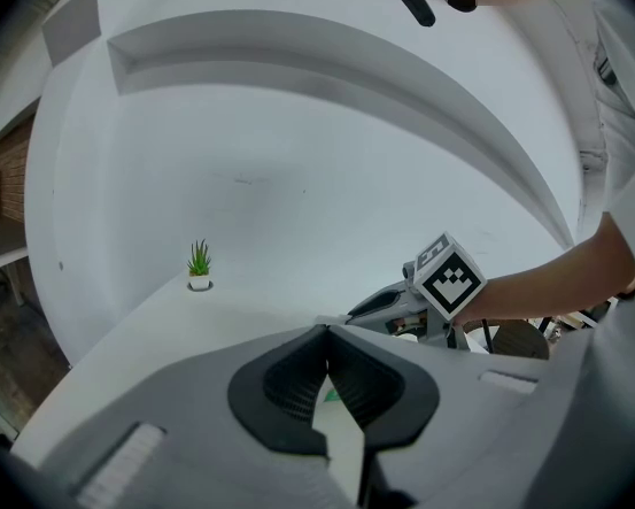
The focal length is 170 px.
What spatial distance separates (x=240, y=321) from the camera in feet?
1.117

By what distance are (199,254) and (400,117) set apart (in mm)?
742

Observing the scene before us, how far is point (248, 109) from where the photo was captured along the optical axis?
0.389 metres

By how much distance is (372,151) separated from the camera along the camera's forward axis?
0.473m

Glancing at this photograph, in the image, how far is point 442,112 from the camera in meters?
0.453

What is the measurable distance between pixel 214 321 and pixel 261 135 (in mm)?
487

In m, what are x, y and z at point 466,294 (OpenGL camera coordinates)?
(0.164, -0.047, -0.152)

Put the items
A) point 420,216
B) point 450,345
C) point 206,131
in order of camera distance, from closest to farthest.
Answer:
point 450,345
point 206,131
point 420,216

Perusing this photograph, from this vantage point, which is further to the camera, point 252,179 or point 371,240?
point 371,240

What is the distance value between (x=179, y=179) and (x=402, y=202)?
2.351ft

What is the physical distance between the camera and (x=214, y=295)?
1.313 feet

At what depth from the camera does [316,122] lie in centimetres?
42.7

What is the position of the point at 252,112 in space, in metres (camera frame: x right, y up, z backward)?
(-0.195, 0.406, -0.392)

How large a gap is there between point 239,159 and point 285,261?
332 millimetres

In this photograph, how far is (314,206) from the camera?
0.499 m

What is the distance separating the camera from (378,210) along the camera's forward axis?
532 millimetres

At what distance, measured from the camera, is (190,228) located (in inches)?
18.17

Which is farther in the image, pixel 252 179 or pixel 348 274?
pixel 348 274

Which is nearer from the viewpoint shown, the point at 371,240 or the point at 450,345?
the point at 450,345

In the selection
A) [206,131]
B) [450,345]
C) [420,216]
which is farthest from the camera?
[420,216]

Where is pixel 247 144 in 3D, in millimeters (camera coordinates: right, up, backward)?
(-203, 309, -420)

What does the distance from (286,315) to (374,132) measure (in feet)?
1.929

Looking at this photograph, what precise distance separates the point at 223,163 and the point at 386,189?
0.506 meters
